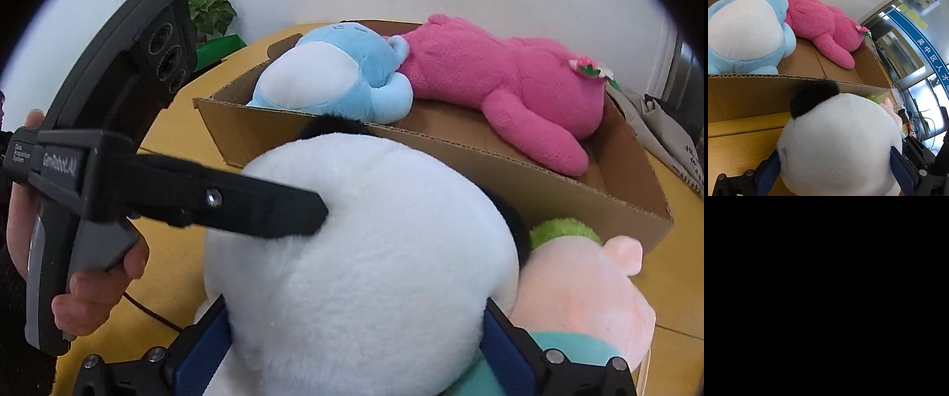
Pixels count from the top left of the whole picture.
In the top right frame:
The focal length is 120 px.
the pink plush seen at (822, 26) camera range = 10.4 in.
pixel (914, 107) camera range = 27.2 in.
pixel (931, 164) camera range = 4.0 in.
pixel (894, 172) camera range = 3.0 in.
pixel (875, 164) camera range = 3.1 in.
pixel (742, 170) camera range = 4.2 in.
